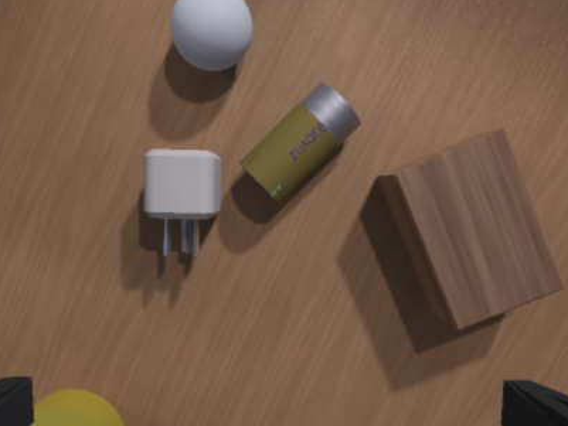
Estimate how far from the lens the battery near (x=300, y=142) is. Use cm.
19.5cm.
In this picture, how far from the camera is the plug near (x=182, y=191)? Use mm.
190mm.
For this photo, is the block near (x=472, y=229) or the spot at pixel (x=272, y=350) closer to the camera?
The block near (x=472, y=229).
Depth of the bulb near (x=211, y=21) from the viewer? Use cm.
18.4cm.
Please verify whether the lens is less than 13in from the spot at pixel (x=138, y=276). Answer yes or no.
Yes.
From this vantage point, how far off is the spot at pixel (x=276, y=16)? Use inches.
8.6in.
